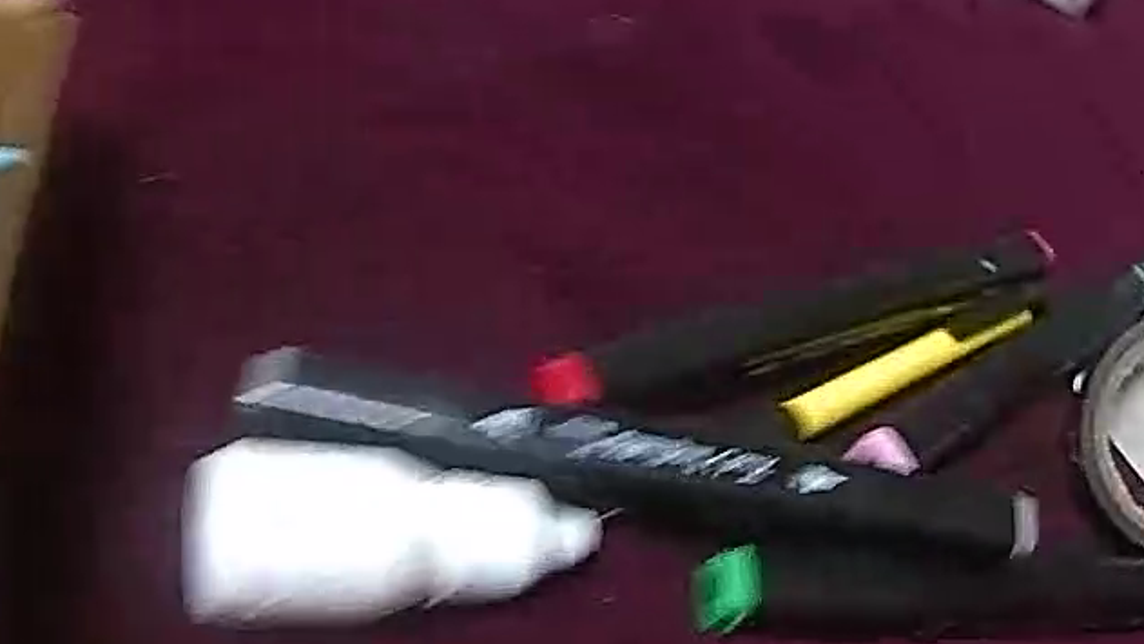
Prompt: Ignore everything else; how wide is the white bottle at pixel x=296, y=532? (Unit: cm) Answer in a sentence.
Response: Edge to edge, the white bottle at pixel x=296, y=532 spans 2.6 centimetres.

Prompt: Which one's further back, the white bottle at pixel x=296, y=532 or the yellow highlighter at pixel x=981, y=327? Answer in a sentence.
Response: Measured from the camera, the farther of the white bottle at pixel x=296, y=532 and the yellow highlighter at pixel x=981, y=327 is the yellow highlighter.

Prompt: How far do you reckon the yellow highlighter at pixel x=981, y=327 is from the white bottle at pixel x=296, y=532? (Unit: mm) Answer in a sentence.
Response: Measured point to point, the yellow highlighter at pixel x=981, y=327 and the white bottle at pixel x=296, y=532 are 165 millimetres apart.

